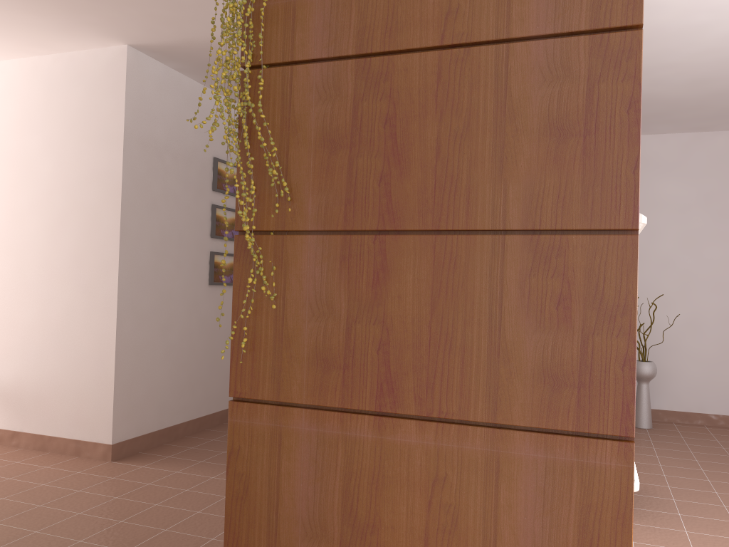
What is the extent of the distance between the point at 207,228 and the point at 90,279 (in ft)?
3.31

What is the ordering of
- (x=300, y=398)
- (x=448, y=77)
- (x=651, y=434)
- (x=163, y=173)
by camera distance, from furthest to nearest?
(x=651, y=434)
(x=163, y=173)
(x=300, y=398)
(x=448, y=77)

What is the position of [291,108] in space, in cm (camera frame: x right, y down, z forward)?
(-17, -39, 148)

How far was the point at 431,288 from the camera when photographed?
1355mm

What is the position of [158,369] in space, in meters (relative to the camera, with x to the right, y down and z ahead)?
(-1.35, 0.63, 4.14)

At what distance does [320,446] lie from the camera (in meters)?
1.43

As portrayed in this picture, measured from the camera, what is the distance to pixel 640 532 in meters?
2.88

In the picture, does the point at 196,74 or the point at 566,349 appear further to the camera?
the point at 196,74

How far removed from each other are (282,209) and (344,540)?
0.76m

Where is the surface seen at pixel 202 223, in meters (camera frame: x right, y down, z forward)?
(-1.17, -0.36, 4.57)

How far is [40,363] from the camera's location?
3.96 m

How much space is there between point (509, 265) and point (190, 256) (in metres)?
3.50

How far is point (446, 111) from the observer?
136cm

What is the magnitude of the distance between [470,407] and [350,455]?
0.97 ft

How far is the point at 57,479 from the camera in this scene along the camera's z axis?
338 cm

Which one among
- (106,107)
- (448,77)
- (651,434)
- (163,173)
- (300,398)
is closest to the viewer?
(448,77)

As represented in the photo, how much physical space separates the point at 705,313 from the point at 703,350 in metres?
0.31

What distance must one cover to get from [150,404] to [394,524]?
10.1 ft

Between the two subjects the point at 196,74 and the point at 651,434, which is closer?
the point at 196,74

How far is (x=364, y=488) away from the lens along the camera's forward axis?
1393mm

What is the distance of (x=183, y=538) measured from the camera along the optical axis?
105 inches

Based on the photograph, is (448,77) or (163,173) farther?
(163,173)

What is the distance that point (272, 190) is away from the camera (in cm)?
149
